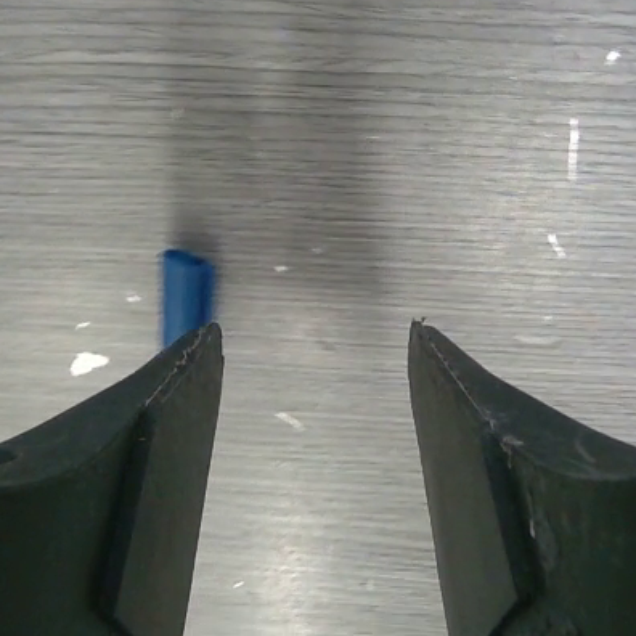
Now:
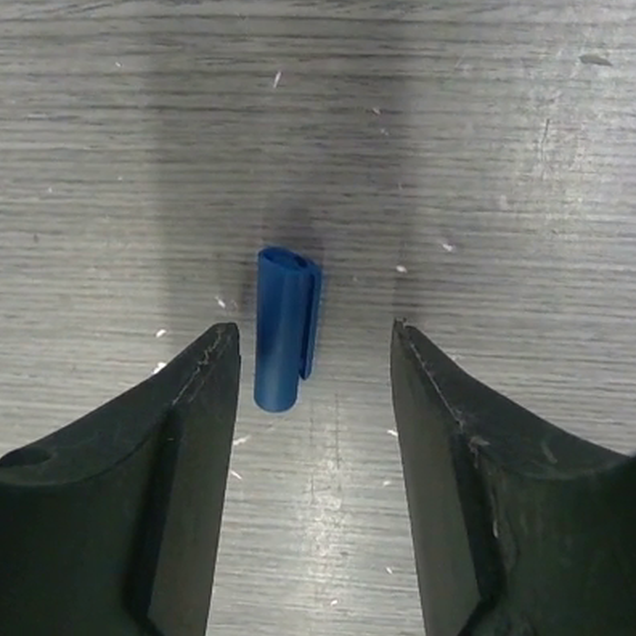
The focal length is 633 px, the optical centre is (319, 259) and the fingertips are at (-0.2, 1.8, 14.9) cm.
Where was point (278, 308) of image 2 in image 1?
[178, 302]
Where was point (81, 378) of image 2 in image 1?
[11, 367]
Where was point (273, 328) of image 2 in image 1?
[174, 320]
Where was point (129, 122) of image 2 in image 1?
[59, 146]
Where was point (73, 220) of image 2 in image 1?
[11, 227]
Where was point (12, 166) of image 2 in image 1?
out of view
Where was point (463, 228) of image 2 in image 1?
[327, 235]
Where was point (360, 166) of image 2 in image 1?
[242, 183]
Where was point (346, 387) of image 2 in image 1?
[239, 374]
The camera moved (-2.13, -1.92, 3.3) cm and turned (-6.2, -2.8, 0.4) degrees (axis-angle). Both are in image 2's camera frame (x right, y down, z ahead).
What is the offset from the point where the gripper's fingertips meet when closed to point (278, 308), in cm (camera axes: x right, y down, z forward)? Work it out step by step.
In image 1: (178, 302)
Lens distortion: small
With the camera's turn undone = (178, 302) rotated by (6.2, 2.8, -0.4) degrees = (210, 234)
Shift in y = 234 - 308 = -74 px
Pixels from centre = 234 - 259 = -25 px
Depth = (focal length × move down - pixels from centre × move ahead) / shift = (633 × (-1.92) - (-25) × 3.3) / (-74) = (-1215.36 - (-82.5)) / (-74) = -1132.86 / (-74) = 15.3 cm
Right of the camera = (x - centre x) × depth / focal length = (278 - 319) × 15.3 / 633 = -1.0 cm
Down from the camera = (y - centre y) × depth / focal length = (308 - 259) × 15.3 / 633 = 1.2 cm
Offset = (right, down, depth) - fingertips = (-1.0, 1.2, 15.3) - (-0.2, 1.8, 14.9) = (-0.8, -0.6, 0.4) cm
Would closing now pinch that exact spot? maybe
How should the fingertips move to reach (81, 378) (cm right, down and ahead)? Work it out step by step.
In image 1: (11, 367)
Lens distortion: small
With the camera's turn undone = (11, 367) rotated by (6.2, 2.8, -0.4) degrees = (52, 298)
Shift in y = 298 - 378 = -80 px
Pixels from centre = 298 - 259 = 39 px
Depth = (focal length × move down - pixels from centre × move ahead) / shift = (633 × (-1.92) - 39 × 3.3) / (-80) = (-1215.36 - 128.7) / (-80) = -1344.06 / (-80) = 16.8 cm
Right of the camera = (x - centre x) × depth / focal length = (81 - 319) × 16.8 / 633 = -6.3 cm
Down from the camera = (y - centre y) × depth / focal length = (378 - 259) × 16.8 / 633 = 3.2 cm
Offset = (right, down, depth) - fingertips = (-6.3, 3.2, 16.8) - (-0.2, 1.8, 14.9) = (-6.1, 1.4, 1.9) cm
Would closing now pinch that exact spot? no
